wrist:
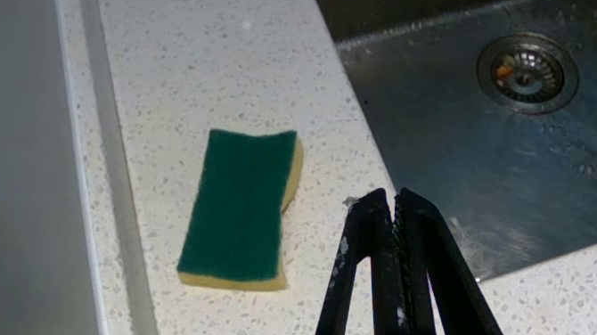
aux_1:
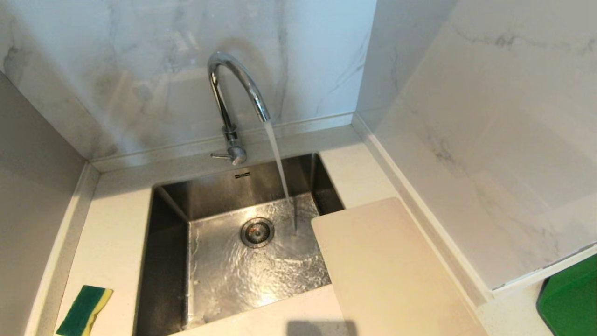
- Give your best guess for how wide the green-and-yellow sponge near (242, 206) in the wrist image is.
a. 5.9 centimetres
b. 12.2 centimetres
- a
